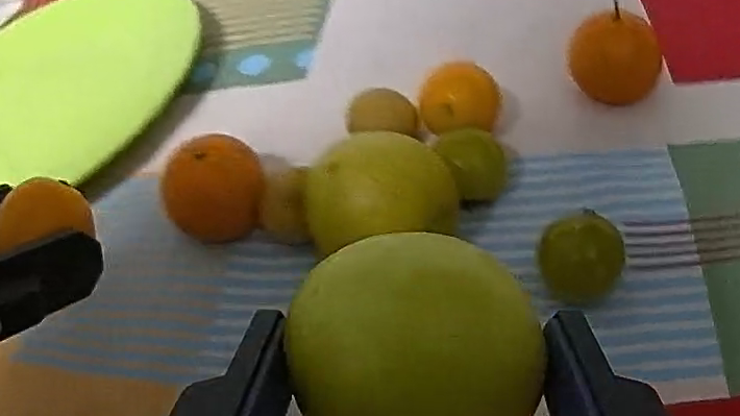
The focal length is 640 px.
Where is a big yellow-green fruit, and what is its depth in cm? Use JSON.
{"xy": [417, 358], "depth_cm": 9.6}
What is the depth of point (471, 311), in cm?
10.0
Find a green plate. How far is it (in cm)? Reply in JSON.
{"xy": [52, 95], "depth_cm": 33.1}
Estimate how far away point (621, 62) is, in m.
0.249
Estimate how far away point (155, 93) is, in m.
0.292
